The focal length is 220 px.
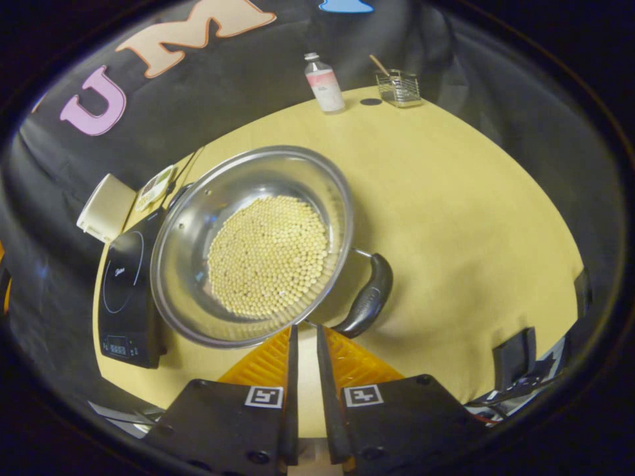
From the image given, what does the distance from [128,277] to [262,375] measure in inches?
14.82

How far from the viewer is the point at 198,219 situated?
0.291m

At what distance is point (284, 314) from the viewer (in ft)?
0.682

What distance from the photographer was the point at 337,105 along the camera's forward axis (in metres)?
0.385

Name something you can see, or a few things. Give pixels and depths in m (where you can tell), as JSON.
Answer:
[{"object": "yellow table", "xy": [464, 218], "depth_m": 0.213}, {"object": "induction cooktop", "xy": [123, 290]}]

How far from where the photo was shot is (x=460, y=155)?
0.855 feet

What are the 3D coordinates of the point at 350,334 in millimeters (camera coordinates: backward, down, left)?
(-145, 83, -26)

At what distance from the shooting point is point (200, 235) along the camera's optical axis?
29.3cm

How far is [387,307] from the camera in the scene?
0.194 metres

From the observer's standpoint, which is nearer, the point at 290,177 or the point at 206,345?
the point at 206,345

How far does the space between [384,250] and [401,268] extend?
0.099 ft

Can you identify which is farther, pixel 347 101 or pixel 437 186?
pixel 347 101

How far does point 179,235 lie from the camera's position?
271mm

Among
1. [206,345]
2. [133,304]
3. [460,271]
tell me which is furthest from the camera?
[133,304]

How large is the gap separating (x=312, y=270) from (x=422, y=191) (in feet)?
0.598

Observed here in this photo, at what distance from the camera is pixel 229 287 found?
0.823 ft

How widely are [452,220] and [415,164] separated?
0.116 m

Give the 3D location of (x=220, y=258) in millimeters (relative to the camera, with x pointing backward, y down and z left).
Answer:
(-279, 32, 138)
